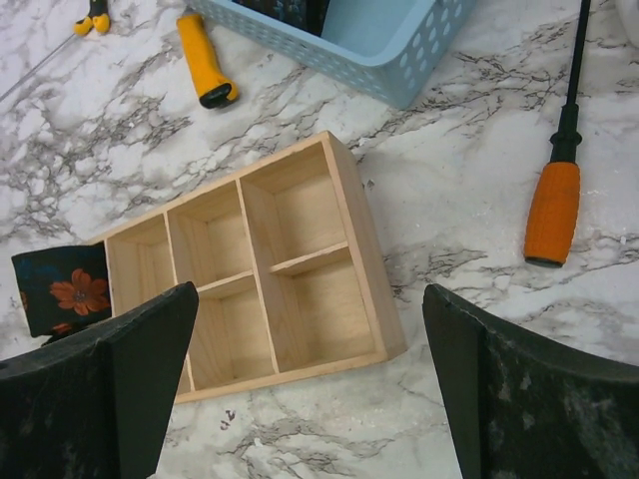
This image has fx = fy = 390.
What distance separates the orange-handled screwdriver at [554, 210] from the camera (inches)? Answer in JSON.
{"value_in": 9.1}
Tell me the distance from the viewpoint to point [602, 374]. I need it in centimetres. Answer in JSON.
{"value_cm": 6.1}
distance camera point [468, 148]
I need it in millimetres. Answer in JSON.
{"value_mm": 282}
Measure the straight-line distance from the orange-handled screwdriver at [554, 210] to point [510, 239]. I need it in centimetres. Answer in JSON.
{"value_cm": 3.8}
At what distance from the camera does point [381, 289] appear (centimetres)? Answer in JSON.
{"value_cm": 26.9}
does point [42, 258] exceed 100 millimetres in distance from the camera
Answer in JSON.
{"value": true}
